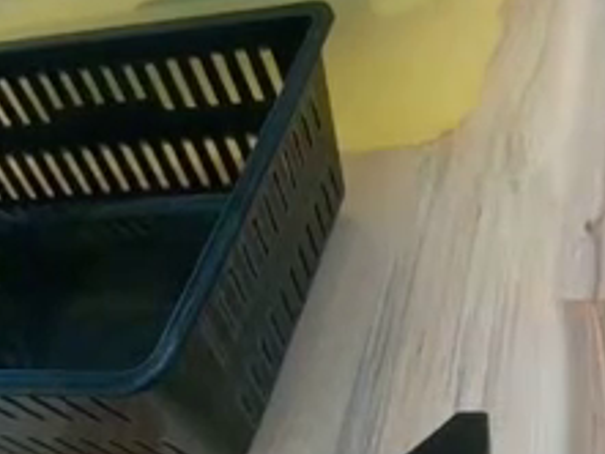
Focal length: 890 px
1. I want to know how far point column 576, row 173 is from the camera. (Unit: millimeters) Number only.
227
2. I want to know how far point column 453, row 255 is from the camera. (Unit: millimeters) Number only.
224
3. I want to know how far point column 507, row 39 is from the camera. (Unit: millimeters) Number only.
282
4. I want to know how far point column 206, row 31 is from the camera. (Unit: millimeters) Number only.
235
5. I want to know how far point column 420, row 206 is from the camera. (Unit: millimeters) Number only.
242
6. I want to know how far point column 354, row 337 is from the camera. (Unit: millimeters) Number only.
218
